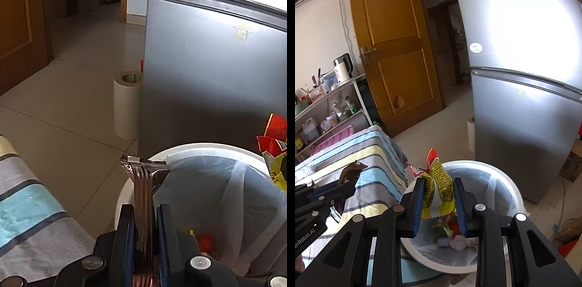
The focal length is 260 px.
### If you measured from the camera, how much farther would point (13, 53) be than the silver fridge located at (236, 60)? [centimeters] A rough figure will do. Return JSON.
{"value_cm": 71}

### If you measured from the camera, how much farther would point (5, 162) be than the brown striped wrapper located at (144, 187)? [centimeters] A rough figure will do. Return JSON.
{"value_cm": 14}

### If you measured from the camera, how much farther would point (37, 106) be than the paper roll located at (128, 107)? [centimeters] A rough figure will do. Return JSON.
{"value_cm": 25}

### If you measured from the camera, how much farther would point (136, 34) be than point (17, 255)? [centimeters] A rough figure will do. Return JSON.
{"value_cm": 193}

### Depth comparison between point (268, 161) and point (22, 231): which is farther? Return JSON.
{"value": "point (22, 231)"}

### The paper roll located at (128, 107) to point (22, 231), how far? [centimeters] A rough figure will do. Return JSON.
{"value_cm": 79}

### I want to know how far the silver fridge located at (236, 60) is from point (268, 161). [centimeters] A rough figure will do. Return JSON.
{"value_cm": 45}

### distance the brown striped wrapper located at (144, 187) and point (5, 162)
[centimeters] A rough figure will do. Return JSON.
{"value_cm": 20}

